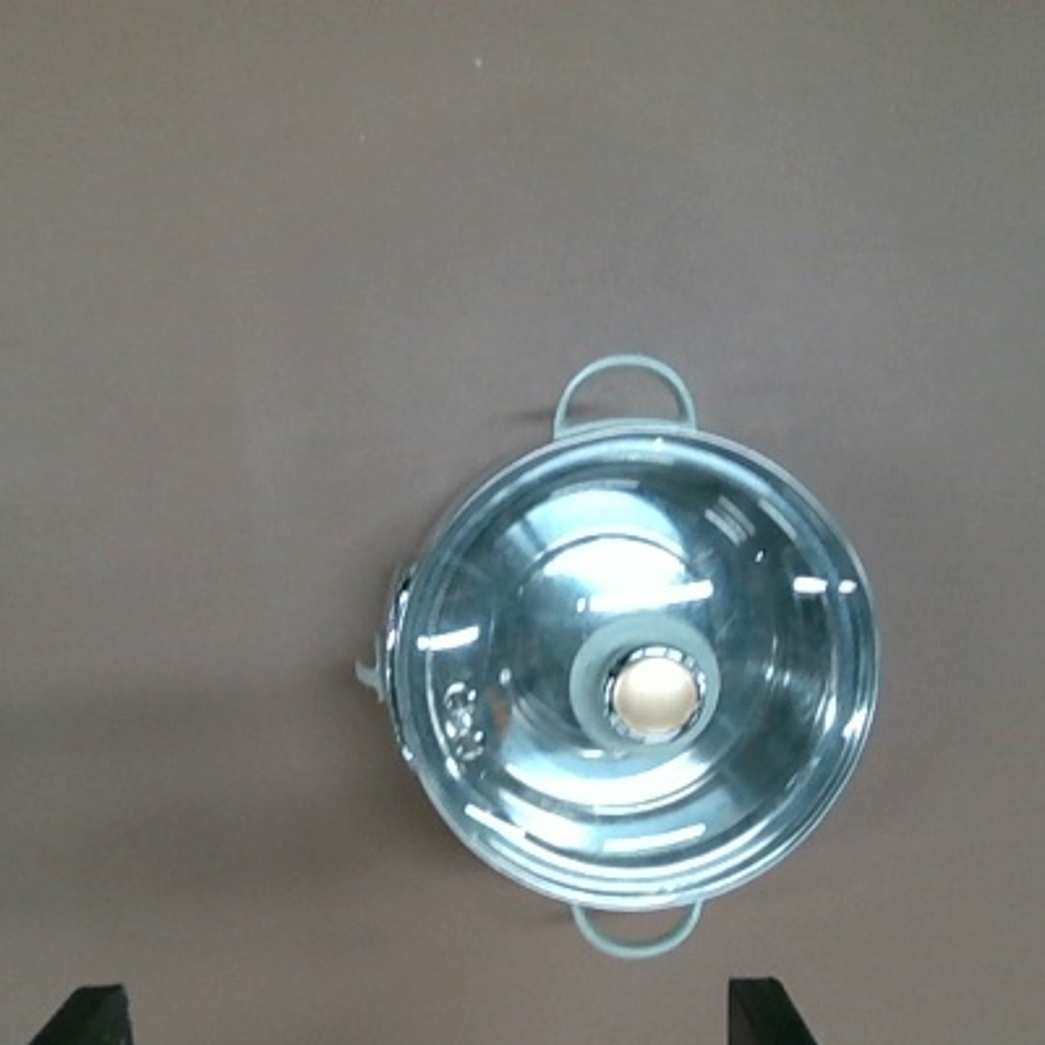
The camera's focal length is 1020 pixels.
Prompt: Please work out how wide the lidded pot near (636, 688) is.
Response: approx. 24.5 centimeters

